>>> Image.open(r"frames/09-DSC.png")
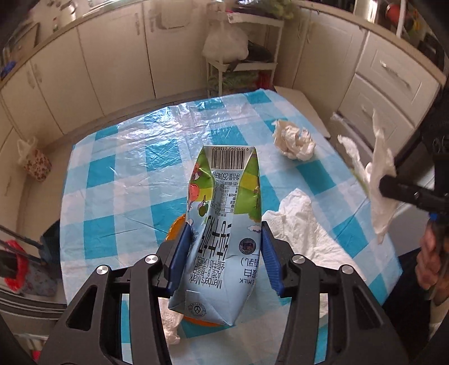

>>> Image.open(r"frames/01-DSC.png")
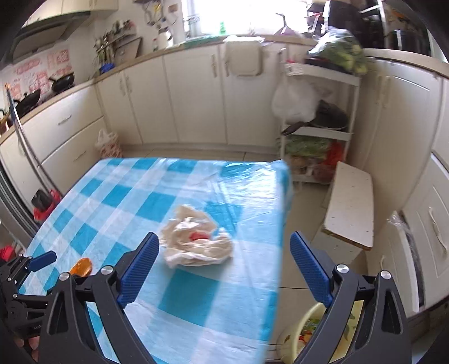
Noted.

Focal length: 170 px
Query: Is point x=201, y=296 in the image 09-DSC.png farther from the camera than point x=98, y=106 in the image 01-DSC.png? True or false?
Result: False
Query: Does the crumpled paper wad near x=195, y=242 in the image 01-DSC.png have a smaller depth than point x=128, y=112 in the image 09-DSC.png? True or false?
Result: True
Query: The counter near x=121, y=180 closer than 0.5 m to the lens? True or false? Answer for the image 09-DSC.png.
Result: True
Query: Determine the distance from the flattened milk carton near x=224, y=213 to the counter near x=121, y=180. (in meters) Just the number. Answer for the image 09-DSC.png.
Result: 0.192
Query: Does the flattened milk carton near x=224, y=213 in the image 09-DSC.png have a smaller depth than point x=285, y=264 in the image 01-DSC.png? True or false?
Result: True
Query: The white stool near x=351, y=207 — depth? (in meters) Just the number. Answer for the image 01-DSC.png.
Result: 0.422
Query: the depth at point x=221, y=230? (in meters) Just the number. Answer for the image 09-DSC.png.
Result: 0.110
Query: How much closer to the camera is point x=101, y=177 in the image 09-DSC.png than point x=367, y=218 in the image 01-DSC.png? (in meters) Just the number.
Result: 0.154
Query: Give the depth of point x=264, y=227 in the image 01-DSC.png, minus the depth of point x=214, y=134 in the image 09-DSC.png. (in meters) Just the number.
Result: -0.071
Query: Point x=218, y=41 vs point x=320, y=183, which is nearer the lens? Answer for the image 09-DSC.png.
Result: point x=320, y=183
